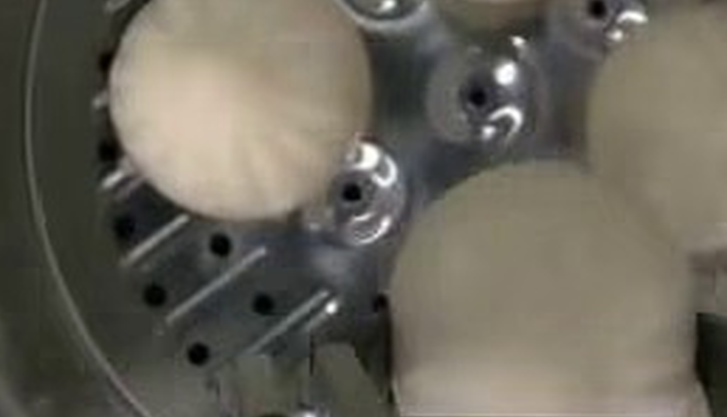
Which is the closer of the two, the surface at <277, 398> or the surface at <672, 71>?
[1] the surface at <672, 71>
[2] the surface at <277, 398>
Answer: 2
Given the surface at <15, 145> and the surface at <480, 271>, return the one closer to the camera.
[1] the surface at <480, 271>
[2] the surface at <15, 145>
Answer: 1
farther from camera: the surface at <260, 409> than the surface at <579, 280>?
[1] Yes
[2] No
Answer: 2
the depth at the surface at <164, 142>?
[1] 52.9 centimeters
[2] 26.2 centimeters
Answer: 2
